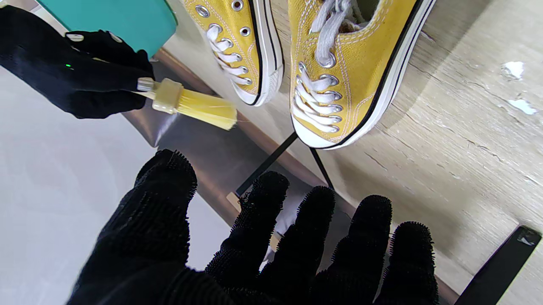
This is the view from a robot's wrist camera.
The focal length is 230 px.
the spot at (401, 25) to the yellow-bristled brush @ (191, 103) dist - 0.196 m
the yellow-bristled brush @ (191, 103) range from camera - 0.241 m
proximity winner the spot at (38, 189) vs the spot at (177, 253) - the spot at (177, 253)
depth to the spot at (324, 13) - 0.112 m
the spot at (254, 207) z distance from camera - 0.120 m
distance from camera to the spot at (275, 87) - 0.290 m
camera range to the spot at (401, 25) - 0.102 m
